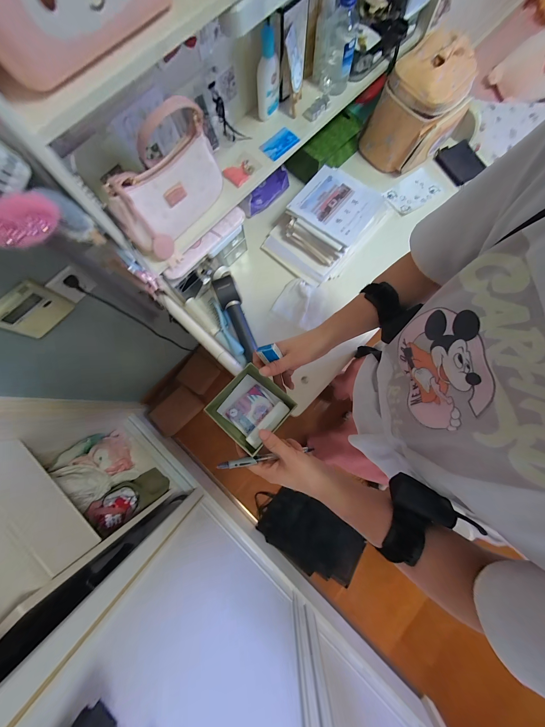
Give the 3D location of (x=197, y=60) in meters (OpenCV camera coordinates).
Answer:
(-0.128, -0.521, 0.414)

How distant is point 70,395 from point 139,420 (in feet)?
1.104

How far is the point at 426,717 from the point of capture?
98.1 cm

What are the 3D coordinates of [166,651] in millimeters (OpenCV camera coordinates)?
(-242, 659, 552)

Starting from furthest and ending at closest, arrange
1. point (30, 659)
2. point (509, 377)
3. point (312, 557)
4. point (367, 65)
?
point (312, 557) > point (367, 65) > point (30, 659) > point (509, 377)

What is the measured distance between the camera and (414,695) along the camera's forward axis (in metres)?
1.038

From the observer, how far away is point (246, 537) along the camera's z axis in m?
1.092

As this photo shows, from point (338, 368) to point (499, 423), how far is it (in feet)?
1.375

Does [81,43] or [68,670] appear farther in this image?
[68,670]

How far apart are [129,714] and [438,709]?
4.584ft

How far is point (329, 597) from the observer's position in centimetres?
115.6

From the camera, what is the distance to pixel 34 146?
0.256 meters

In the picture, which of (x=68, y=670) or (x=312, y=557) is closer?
(x=68, y=670)

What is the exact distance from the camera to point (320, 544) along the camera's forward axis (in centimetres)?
119.2

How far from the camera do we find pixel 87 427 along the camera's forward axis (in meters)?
0.956

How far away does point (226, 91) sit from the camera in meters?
0.491

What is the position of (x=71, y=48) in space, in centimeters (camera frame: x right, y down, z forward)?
(-19.7, -31.0, 23.7)

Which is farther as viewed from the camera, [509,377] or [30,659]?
[30,659]

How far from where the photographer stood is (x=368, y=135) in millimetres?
665

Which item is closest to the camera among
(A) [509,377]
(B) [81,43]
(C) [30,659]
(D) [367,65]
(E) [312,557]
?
(A) [509,377]

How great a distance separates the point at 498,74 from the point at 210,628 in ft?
7.111

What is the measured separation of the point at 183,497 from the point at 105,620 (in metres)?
0.594

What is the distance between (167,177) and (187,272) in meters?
0.167
